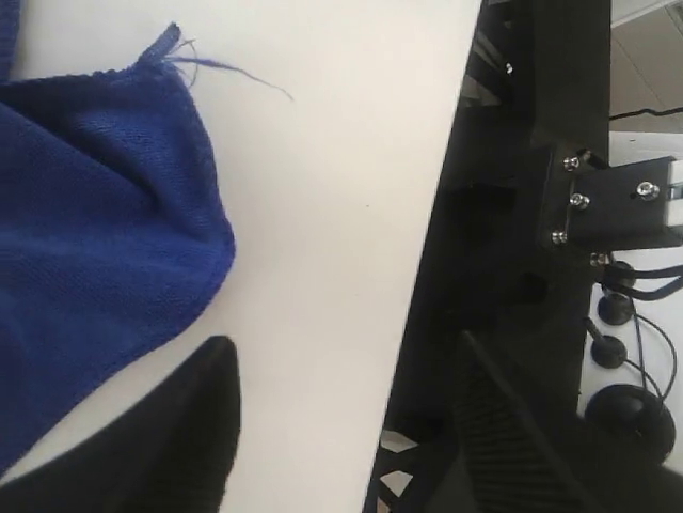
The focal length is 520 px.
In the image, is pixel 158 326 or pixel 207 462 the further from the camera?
pixel 158 326

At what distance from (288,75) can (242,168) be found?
50 mm

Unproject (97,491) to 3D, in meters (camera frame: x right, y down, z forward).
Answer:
(-0.029, 0.031, 0.063)

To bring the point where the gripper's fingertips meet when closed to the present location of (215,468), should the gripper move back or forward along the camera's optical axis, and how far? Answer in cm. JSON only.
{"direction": "back", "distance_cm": 2.9}

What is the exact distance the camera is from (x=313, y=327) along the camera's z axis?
0.757ft

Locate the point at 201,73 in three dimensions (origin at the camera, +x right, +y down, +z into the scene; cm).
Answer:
(-5.6, -6.5, 21.5)

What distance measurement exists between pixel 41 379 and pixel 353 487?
0.135 m

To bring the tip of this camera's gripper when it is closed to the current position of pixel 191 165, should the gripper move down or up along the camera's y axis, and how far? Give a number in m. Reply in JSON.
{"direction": "up", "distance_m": 0.058}

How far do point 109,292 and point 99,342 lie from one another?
1.8cm

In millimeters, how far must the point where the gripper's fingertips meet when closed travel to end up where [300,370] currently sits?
109

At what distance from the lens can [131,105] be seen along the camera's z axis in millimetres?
201

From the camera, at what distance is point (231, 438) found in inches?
3.99

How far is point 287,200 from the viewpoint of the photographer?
0.758 ft

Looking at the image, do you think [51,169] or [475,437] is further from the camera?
[51,169]

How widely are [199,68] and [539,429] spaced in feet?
0.617

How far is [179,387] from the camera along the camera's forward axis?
0.301 ft

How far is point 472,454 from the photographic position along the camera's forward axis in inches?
3.85

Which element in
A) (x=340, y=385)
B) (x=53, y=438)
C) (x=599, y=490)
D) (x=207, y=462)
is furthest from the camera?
(x=340, y=385)

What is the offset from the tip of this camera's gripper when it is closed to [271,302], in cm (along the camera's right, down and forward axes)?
(-3.0, -0.2, 10.0)

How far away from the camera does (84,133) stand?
0.634 feet

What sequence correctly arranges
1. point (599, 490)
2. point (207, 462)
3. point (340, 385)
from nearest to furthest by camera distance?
point (599, 490) → point (207, 462) → point (340, 385)

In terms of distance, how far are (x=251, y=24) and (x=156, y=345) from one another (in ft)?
0.454

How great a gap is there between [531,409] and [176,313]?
145 mm

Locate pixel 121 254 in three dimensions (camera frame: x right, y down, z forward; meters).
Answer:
(-0.080, 0.008, 0.193)

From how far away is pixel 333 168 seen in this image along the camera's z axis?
246 millimetres

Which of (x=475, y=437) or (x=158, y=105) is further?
(x=158, y=105)

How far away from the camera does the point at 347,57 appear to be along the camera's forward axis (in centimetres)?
25.8
